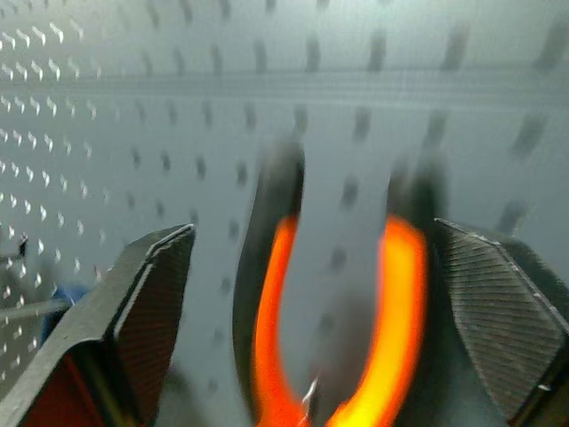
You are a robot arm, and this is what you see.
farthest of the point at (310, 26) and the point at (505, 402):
the point at (310, 26)
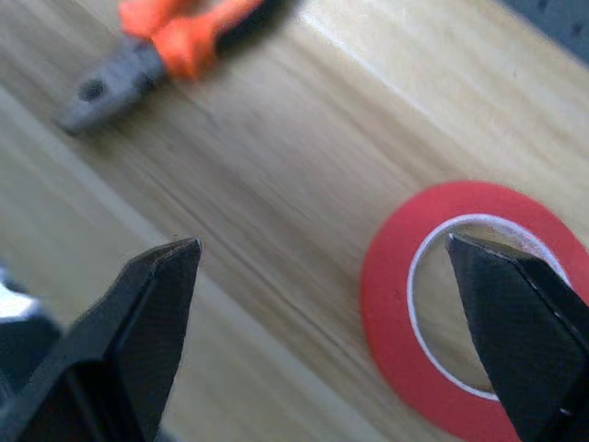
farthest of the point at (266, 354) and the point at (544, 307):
the point at (266, 354)
